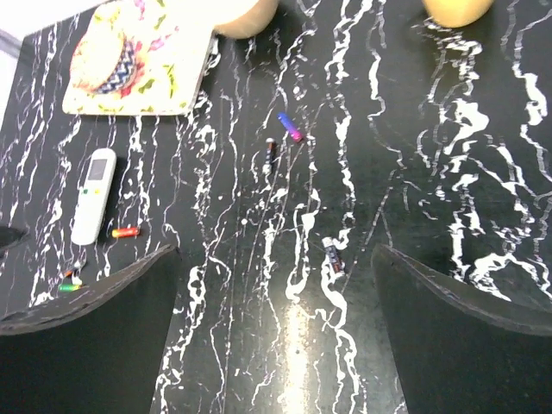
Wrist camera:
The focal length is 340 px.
sideways offset of the reddish-orange battery near (129, 232) from fingertips: left by 0.20 meters
the remote near (95, 191) depth (from camera): 0.49 meters
jaw tip to the purple battery near (282, 116) distance: 0.29 meters
lens-to-reddish-orange battery near (129, 232) distance: 0.46 meters
